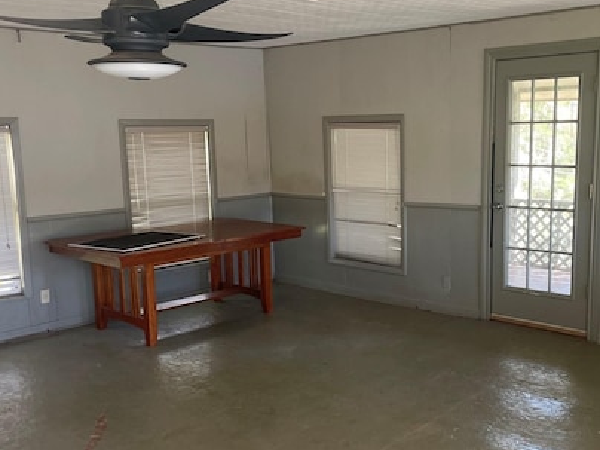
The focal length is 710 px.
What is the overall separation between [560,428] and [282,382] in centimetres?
174

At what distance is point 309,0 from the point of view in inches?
179

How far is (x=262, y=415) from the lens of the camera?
13.1 feet

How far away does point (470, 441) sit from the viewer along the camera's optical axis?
3538 millimetres

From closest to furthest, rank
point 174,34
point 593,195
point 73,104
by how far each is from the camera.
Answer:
point 174,34 → point 593,195 → point 73,104

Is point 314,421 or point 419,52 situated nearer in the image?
point 314,421

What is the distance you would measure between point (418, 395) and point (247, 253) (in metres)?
3.08

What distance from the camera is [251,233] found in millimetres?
5891

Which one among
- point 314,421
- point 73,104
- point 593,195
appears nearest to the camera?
point 314,421

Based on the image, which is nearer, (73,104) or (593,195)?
(593,195)

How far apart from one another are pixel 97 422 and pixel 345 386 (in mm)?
1469

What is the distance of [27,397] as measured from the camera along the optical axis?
14.7ft

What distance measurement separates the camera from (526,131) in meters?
5.34

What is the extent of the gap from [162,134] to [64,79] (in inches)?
38.9

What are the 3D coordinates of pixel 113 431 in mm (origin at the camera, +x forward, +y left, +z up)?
(3892, 1015, -1130)

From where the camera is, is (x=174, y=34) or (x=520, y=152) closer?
(x=174, y=34)

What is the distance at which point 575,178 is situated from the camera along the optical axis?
5075mm

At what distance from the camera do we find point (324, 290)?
276 inches

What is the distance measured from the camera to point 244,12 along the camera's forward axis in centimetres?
493

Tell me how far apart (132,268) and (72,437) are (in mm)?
1545

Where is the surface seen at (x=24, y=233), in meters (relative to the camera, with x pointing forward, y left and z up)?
(5.69, 2.14, -0.08)

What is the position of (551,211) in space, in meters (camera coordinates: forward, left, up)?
(5.25, -1.91, 0.10)

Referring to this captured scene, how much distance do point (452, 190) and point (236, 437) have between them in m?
2.99
